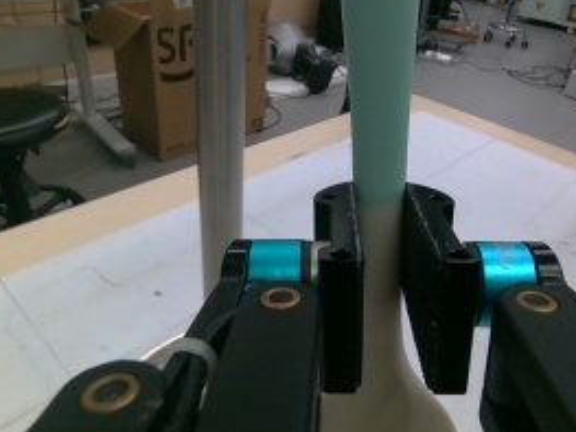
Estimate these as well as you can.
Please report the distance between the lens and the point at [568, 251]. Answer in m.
0.454
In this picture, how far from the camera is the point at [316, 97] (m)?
2.576
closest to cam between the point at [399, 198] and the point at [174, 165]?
point at [399, 198]
